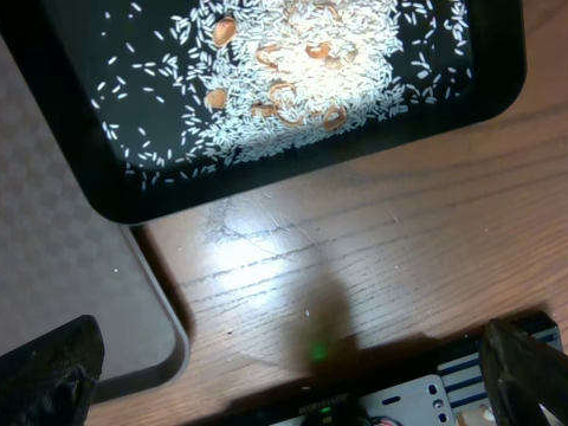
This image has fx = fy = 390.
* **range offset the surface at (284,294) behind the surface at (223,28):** 8 centimeters
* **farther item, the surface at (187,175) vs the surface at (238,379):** the surface at (238,379)
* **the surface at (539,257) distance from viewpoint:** 31 centimeters
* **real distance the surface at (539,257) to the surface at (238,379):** 28 centimeters
